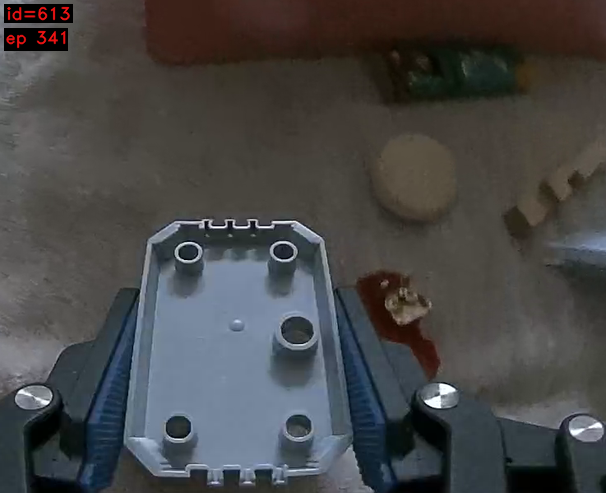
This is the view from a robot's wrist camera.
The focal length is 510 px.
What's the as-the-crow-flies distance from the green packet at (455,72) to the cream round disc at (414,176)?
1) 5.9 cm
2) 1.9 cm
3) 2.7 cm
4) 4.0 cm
1
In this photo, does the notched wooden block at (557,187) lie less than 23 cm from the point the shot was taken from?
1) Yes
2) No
1
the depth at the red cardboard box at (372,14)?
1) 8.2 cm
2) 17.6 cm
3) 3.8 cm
2
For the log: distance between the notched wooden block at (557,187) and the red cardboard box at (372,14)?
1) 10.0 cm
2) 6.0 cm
1
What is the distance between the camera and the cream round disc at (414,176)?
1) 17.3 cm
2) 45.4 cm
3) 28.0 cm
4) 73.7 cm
1
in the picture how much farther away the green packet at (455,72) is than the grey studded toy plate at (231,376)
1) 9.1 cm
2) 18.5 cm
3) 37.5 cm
1
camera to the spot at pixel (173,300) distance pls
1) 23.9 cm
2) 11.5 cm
2
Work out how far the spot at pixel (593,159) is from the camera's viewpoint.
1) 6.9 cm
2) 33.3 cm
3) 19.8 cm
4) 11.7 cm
3
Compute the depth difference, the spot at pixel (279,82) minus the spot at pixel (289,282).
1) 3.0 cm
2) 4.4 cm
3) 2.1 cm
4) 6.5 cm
4
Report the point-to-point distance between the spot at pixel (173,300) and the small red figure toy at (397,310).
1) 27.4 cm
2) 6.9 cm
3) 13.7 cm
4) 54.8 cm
2
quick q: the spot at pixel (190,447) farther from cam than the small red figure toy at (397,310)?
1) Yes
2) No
2
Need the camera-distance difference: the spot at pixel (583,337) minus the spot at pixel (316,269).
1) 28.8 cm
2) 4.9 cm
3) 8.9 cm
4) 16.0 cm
2
